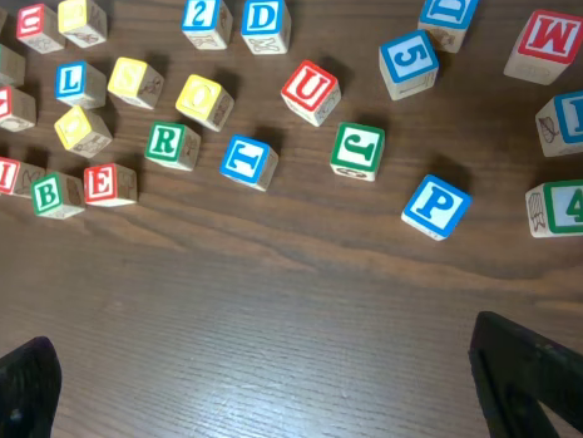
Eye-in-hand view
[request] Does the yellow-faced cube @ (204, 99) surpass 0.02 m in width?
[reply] yes
